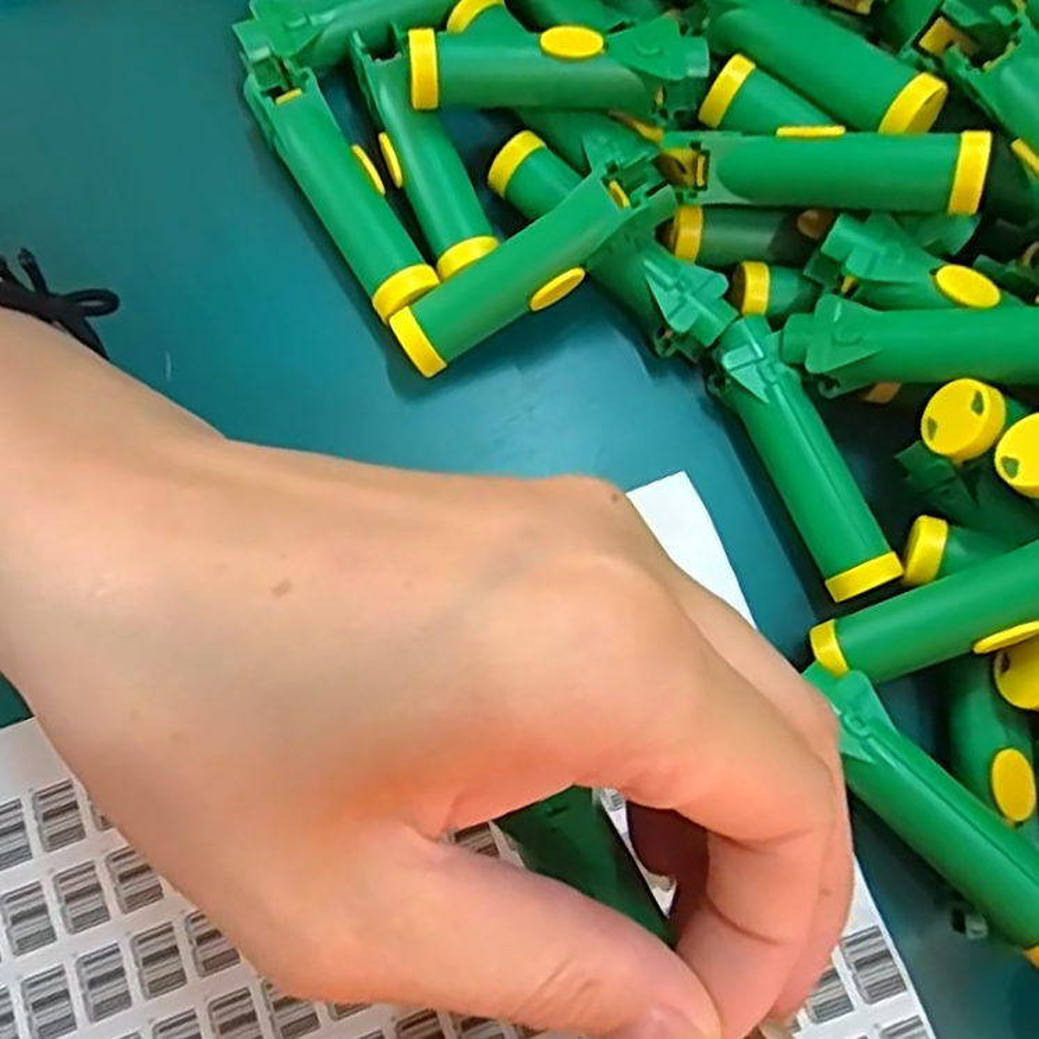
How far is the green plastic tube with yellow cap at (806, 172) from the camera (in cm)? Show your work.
Endpoints: (665, 172), (988, 172)
True span ≈ 8.4 cm
Apparent span = 988 - 665 = 323 px
Focal length ≈ 890 px
Distance = focal length * true span / apparent span = 890 * 8.4 / 323 = 23.1 cm
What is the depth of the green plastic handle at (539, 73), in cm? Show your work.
Endpoints: (408, 81), (710, 63)
True span ≈ 8.3 cm
Apparent span = sqrt((710 - 408)^2 + (81 - 63)^2) = 303 px
Distance = focal length * true span / apparent span = 890 * 8.3 / 303 = 24.4 cm
